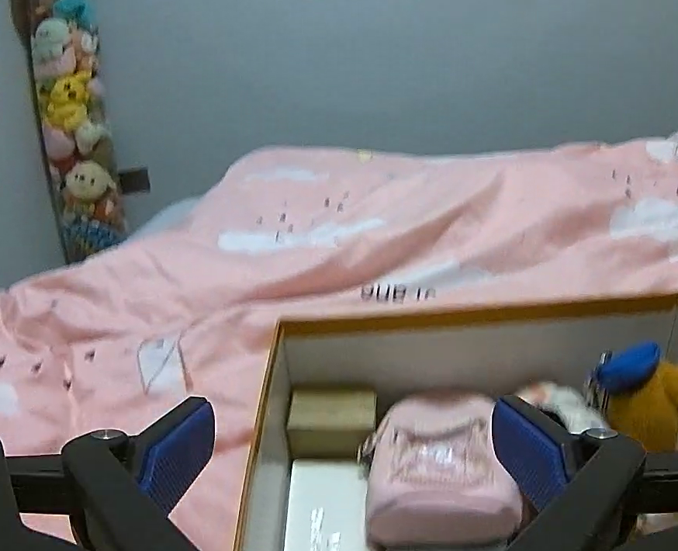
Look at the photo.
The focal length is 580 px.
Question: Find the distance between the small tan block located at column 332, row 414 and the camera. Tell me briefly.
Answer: Estimated at 384mm.

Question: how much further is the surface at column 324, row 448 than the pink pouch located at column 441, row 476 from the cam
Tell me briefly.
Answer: Something like 55mm.

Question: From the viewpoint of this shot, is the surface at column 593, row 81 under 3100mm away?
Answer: Yes.

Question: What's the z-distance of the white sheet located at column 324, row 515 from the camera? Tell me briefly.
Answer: Somewhere near 341mm.

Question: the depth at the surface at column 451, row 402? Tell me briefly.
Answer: It's 396mm away.

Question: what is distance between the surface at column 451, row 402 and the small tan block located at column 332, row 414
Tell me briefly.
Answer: About 85mm.

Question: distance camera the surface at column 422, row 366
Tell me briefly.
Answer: 402mm, roughly.

